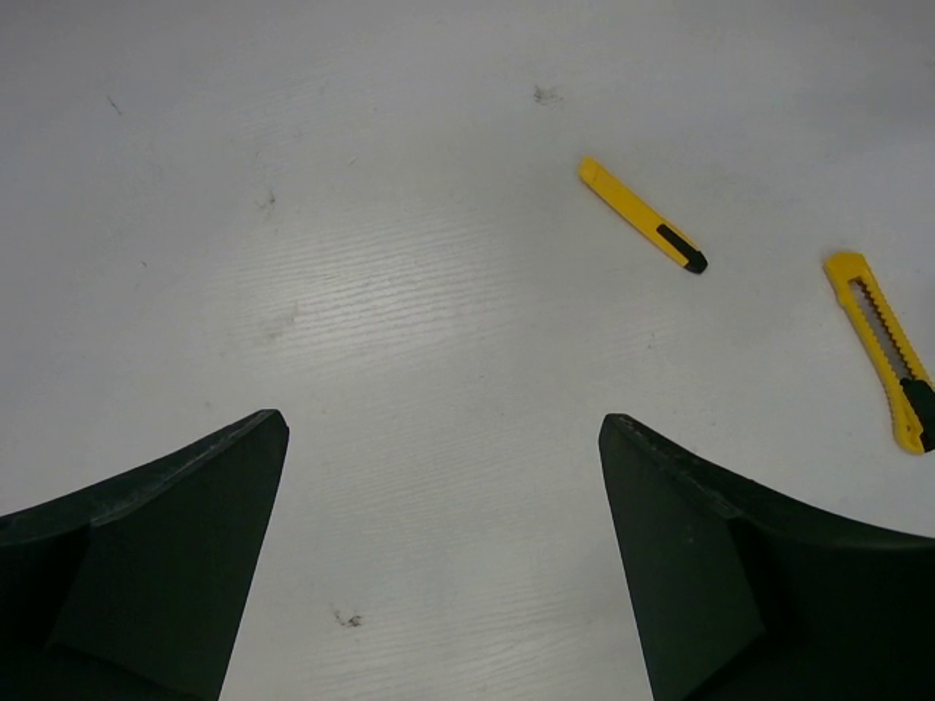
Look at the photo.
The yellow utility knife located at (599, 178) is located 26.1 centimeters from the end effector's fingertips.
